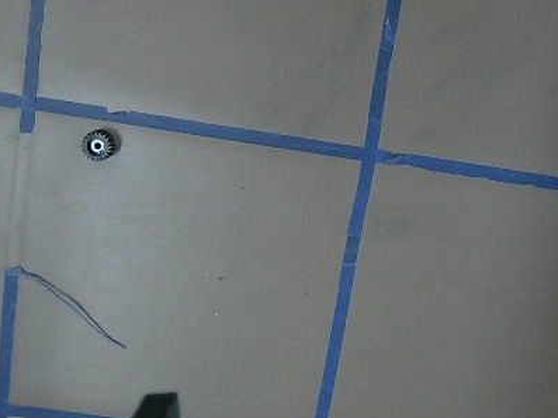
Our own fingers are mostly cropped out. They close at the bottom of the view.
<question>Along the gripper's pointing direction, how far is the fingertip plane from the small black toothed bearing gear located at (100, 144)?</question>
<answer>31 cm.</answer>
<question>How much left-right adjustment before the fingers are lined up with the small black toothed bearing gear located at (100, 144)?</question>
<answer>Left 17 cm.</answer>
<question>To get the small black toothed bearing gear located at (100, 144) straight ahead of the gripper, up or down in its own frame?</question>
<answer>Up.</answer>
